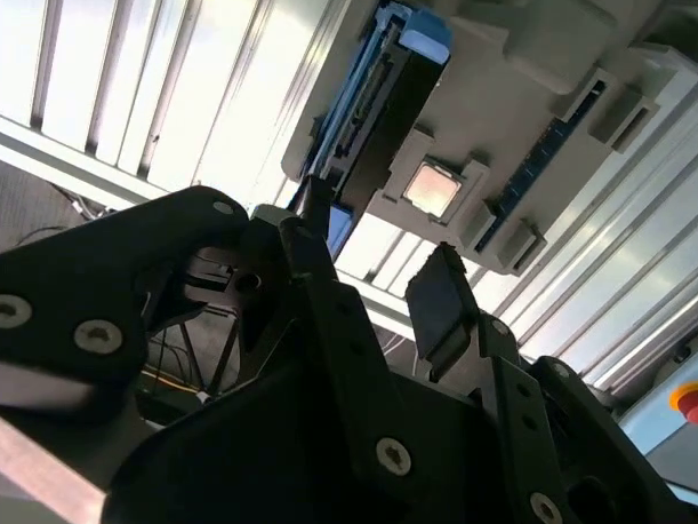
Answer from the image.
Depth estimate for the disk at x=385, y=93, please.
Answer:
16.2 cm
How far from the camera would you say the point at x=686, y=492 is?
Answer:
48.0 cm
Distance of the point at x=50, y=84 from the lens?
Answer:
31.3 cm
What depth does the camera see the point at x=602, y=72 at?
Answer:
27.2 cm
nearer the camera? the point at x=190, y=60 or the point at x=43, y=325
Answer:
the point at x=43, y=325
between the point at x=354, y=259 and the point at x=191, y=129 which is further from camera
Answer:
the point at x=354, y=259
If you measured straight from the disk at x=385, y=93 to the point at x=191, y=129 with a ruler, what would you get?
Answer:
21.2 cm
